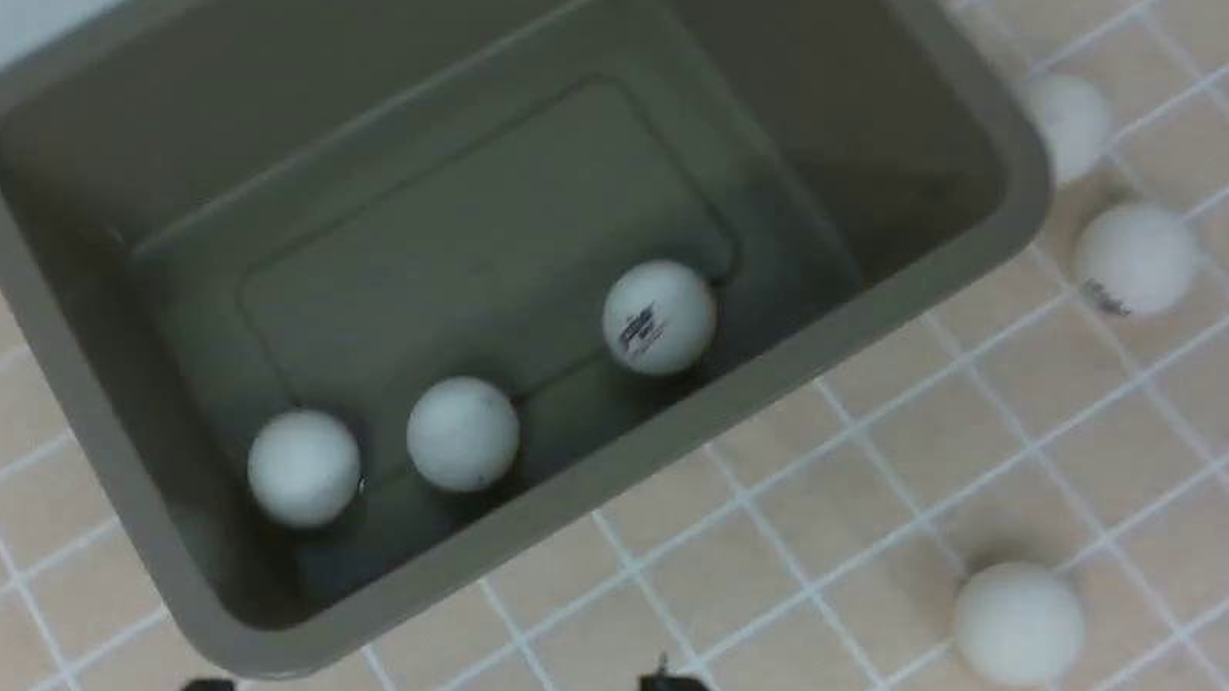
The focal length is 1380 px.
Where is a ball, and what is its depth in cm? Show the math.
Position in the image: (1016, 614)
Edges: (1019, 564), (1019, 685)
Apparent size = 685 - 564 = 121 px
True size ≈ 3.9 cm
Depth = focal length × true size / apparent size = 1380 × 3.9 / 121 = 44.5 cm
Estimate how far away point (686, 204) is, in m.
0.53
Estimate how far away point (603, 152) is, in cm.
54.0
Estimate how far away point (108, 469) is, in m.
0.42
